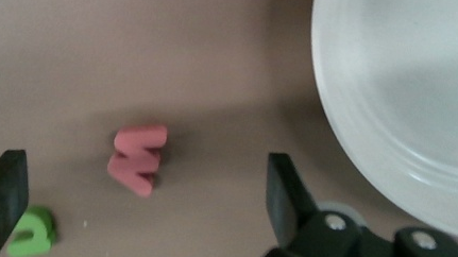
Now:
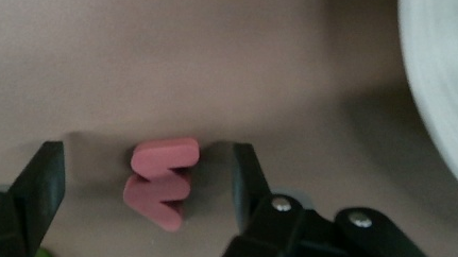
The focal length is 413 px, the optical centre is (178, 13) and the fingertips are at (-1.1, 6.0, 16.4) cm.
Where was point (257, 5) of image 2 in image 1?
[214, 25]
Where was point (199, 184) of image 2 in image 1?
[165, 160]
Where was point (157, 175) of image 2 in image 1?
[134, 153]
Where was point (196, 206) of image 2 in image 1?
[163, 177]
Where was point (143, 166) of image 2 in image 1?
[123, 145]
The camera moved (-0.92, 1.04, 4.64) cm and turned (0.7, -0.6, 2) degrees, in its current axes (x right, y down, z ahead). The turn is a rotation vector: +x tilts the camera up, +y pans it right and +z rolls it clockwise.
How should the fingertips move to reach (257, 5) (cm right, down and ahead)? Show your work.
Same point in image 1: (214, 25)
Lens distortion: small
Without the rotation = (214, 25) rotated by (-0.7, 0.6, -2) degrees = (219, 29)
Parallax in x = 219 − 257 = -38 px
Pixels from centre = 219 − 178 = 41 px
Depth = (focal length × move right − pixels from centre × move ahead) ÷ parallax = (413 × (-0.92) − 41 × 4.64) ÷ (-38) = (-379.96 − 190.24) ÷ (-38) = -570.2 ÷ (-38) = 15.0 cm
Right of the camera = (x − centre x) × depth ÷ focal length = (257 − 178) × 15.0 ÷ 413 = 2.9 cm
Down from the camera = (y − centre y) × depth ÷ focal length = (5 − 13) × 15.0 ÷ 413 = -0.3 cm
Offset = (right, down, depth) − fingertips = (2.9, -0.3, 15.0) − (-1.1, 6.0, 16.4) = (4.0, -6.3, -1.4) cm
If I closed now, would that point be between the fingertips? no
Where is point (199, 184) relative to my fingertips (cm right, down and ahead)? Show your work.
Same point in image 1: (165, 160)
Lens distortion: small
Without the rotation = (165, 160) rotated by (-0.7, 0.6, -2) degrees = (175, 166)
Parallax in x = 175 − 199 = -24 px
Pixels from centre = 175 − 178 = -3 px
Depth = (focal length × move right − pixels from centre × move ahead) ÷ parallax = (413 × (-0.92) − (-3) × 4.64) ÷ (-24) = (-379.96 − (-13.92)) ÷ (-24) = -366.04 ÷ (-24) = 15.3 cm
Right of the camera = (x − centre x) × depth ÷ focal length = (199 − 178) × 15.3 ÷ 413 = 0.8 cm
Down from the camera = (y − centre y) × depth ÷ focal length = (184 − 13) × 15.3 ÷ 413 = 6.3 cm
Offset = (right, down, depth) − fingertips = (0.8, 6.3, 15.3) − (-1.1, 6.0, 16.4) = (1.9, 0.3, -1.1) cm
If I closed now, would that point be between the fingertips? yes
